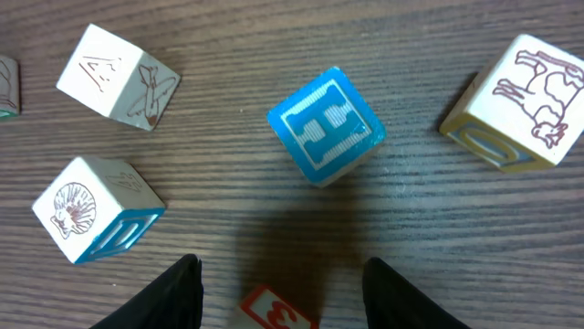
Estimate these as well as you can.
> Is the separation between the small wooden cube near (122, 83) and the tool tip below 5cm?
No
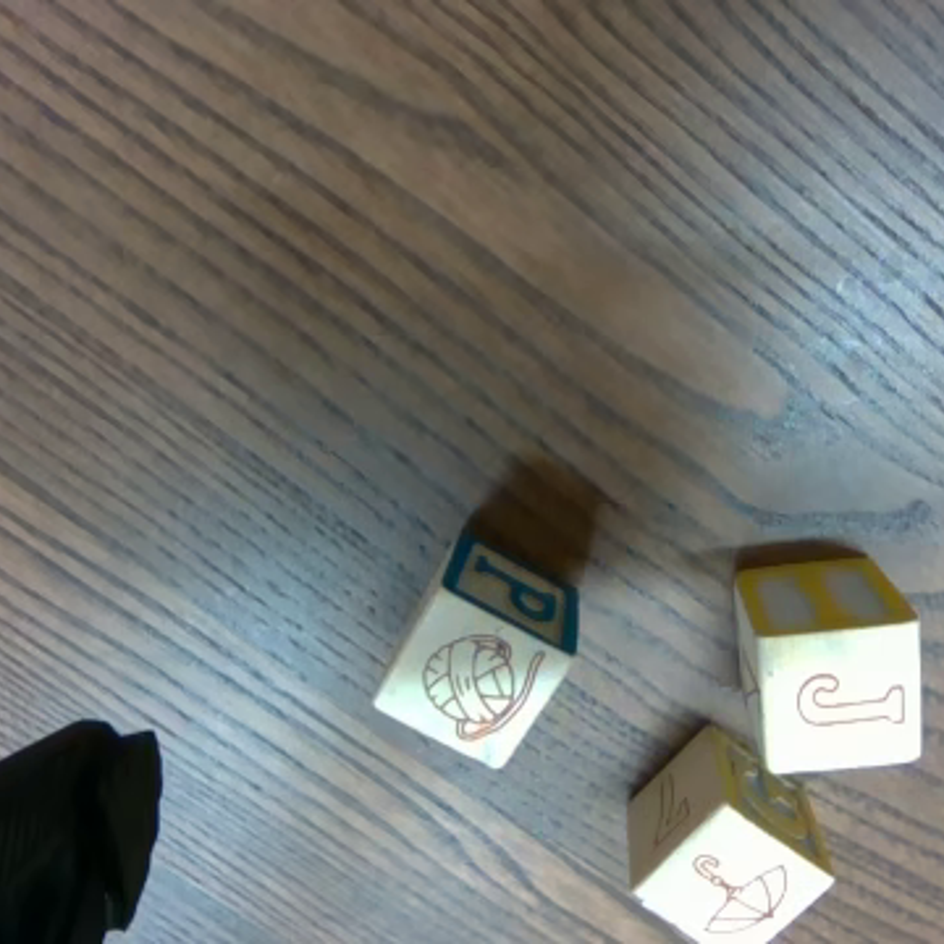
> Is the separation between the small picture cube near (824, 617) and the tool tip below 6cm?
No
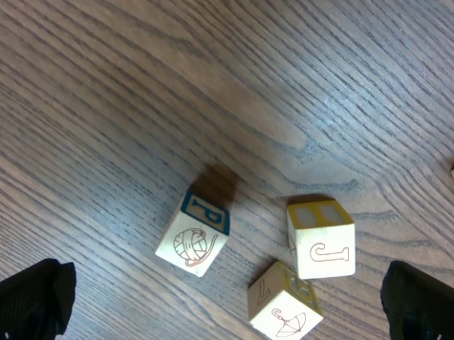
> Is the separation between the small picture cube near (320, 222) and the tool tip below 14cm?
Yes
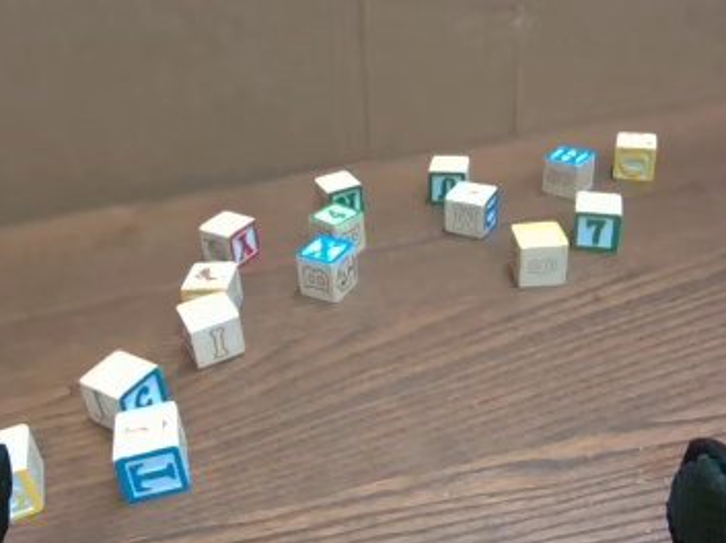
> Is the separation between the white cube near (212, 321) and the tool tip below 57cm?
Yes
